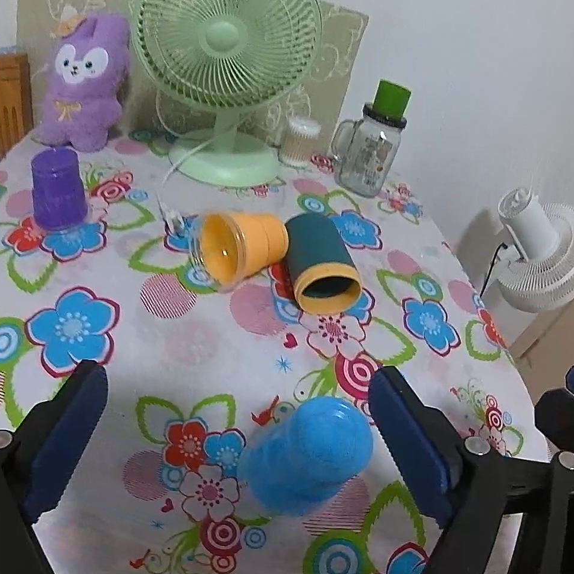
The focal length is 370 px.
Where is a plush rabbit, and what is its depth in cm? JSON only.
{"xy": [89, 64], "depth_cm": 46.0}
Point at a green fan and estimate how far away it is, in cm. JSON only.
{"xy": [229, 18], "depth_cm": 32.4}
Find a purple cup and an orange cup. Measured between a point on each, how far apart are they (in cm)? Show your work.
Purple cup: at (59, 201), depth ≈ 35.7 cm
Orange cup: at (222, 247), depth ≈ 37.7 cm
Gap in the image plane ≈ 18.1 cm
Depth gap = 37.7 - 35.7 = 2.0 cm
Total distance = √(gap in the image plane² + depth gap²) = √(18.1² + 2.0²) = 18.2 cm
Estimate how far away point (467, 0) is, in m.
0.44
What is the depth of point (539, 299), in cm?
58.4
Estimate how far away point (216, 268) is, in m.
0.38
